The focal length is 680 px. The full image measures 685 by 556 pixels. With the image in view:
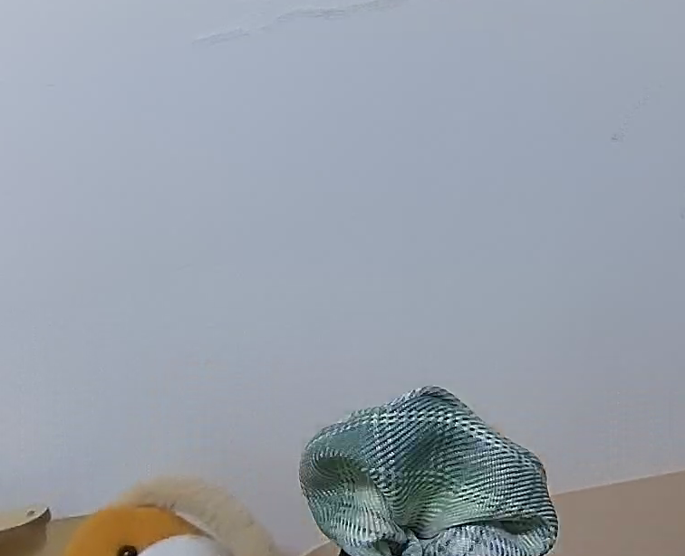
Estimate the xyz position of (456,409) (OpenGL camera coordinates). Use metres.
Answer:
(0.022, -0.026, -0.130)

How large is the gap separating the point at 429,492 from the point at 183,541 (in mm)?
276

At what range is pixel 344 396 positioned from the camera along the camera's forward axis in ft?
1.572

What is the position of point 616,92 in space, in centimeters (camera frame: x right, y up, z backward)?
(19.5, 14.3, -45.6)

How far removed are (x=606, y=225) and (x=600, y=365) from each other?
0.342 ft

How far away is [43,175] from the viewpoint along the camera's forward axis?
0.468m

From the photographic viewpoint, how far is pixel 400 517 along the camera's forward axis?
122 mm

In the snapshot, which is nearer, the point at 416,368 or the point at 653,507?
the point at 653,507

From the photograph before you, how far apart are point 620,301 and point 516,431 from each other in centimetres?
12.5

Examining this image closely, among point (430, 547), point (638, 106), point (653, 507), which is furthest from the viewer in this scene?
point (638, 106)

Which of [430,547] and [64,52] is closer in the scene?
[430,547]

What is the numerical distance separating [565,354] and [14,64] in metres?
0.473

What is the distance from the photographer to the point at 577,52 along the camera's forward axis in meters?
0.455

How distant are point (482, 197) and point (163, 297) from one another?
0.772 ft

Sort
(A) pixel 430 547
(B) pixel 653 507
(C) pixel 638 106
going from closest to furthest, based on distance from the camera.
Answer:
(A) pixel 430 547 → (B) pixel 653 507 → (C) pixel 638 106

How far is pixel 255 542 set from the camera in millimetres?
357

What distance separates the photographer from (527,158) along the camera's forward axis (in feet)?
1.517

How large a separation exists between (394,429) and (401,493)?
0.48 inches

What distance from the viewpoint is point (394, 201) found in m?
0.467

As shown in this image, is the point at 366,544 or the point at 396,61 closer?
the point at 366,544

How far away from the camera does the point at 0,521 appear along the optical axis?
44.3cm

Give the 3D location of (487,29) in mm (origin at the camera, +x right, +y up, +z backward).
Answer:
(98, 181, -455)

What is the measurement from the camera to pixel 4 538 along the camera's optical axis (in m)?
0.428
